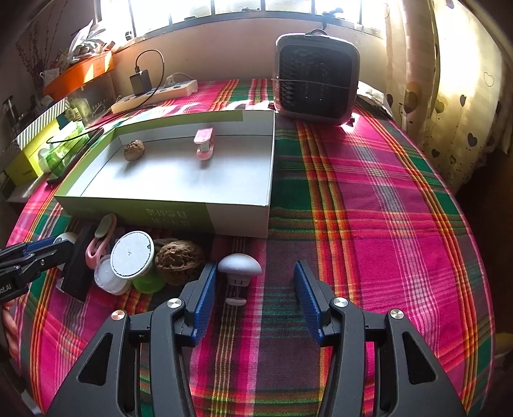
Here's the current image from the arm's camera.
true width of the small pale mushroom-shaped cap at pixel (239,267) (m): 0.019
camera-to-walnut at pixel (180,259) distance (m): 0.107
